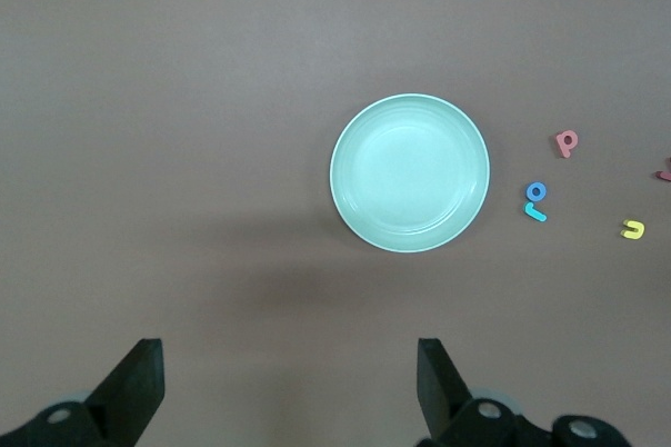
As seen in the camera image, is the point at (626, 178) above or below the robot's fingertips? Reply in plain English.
The point at (626, 178) appears above the robot's fingertips in the camera image.
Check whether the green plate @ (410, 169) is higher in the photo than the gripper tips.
Yes.
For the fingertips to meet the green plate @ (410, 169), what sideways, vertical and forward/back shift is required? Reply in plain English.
The move that takes the tool tip to the green plate, in its own frame, is 12.6cm right, 4.8cm up and 39.2cm forward.
